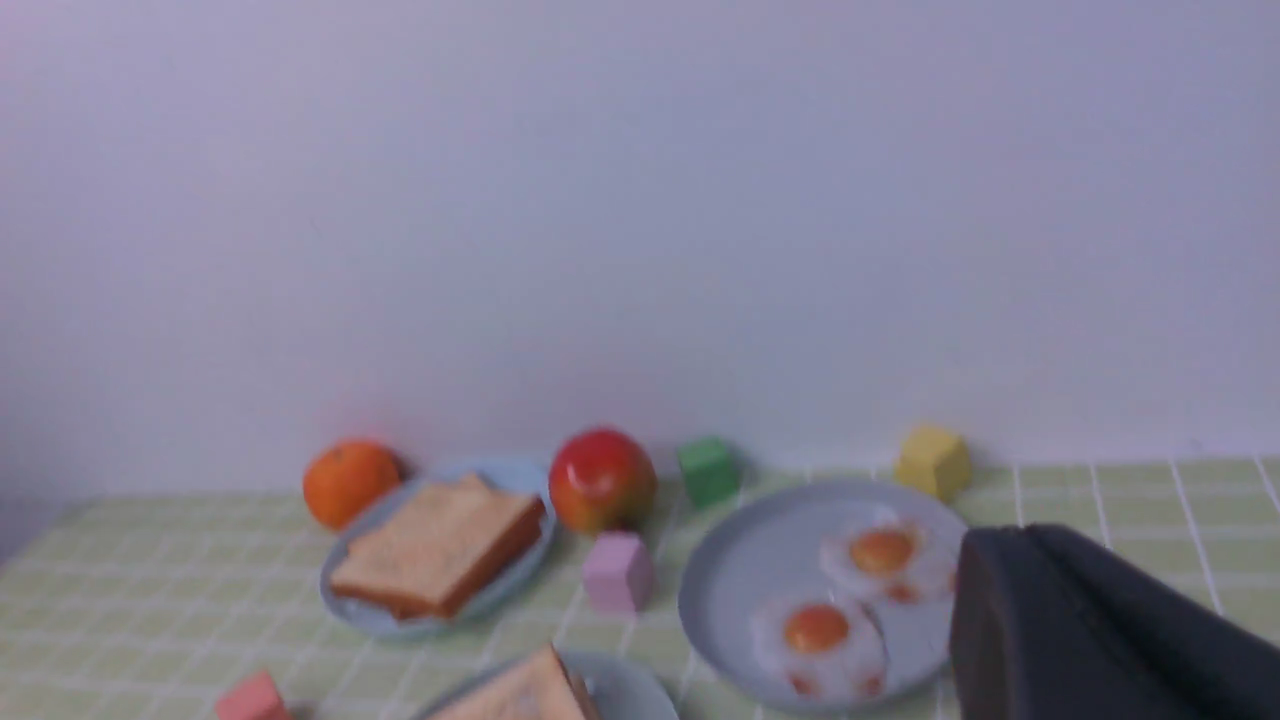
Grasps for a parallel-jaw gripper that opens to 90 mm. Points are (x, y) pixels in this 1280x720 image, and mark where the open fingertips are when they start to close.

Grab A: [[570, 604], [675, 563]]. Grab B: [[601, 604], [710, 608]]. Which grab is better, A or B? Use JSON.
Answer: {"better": "A", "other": "finger_hits_object"}

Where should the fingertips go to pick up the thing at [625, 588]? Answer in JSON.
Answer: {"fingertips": [[577, 599], [669, 572]]}

